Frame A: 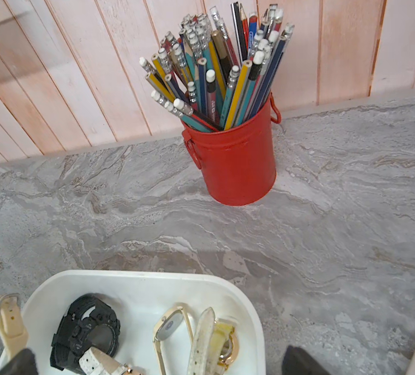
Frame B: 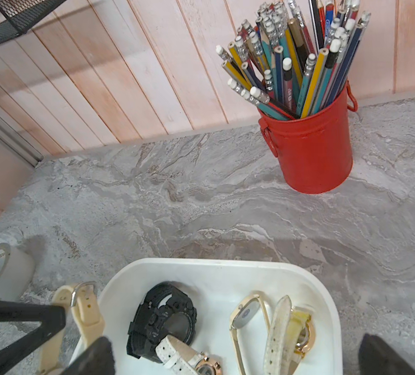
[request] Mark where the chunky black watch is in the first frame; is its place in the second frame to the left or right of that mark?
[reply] right
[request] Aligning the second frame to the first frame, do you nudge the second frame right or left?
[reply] left
